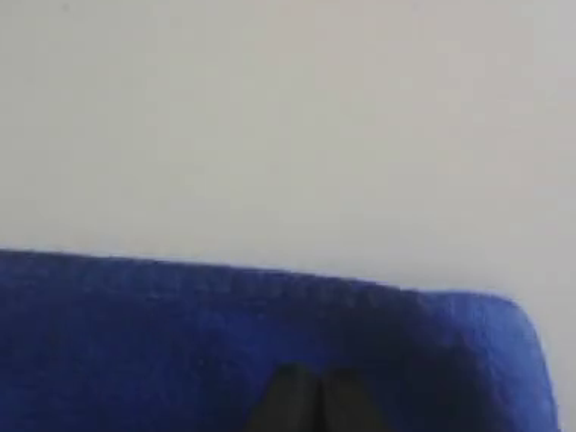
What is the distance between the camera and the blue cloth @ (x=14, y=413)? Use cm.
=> 13.1 centimeters
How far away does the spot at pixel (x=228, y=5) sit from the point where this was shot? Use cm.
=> 14.3 centimeters
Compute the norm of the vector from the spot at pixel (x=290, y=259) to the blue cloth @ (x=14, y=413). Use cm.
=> 5.4 centimeters
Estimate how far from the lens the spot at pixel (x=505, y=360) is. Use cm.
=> 12.6 centimeters
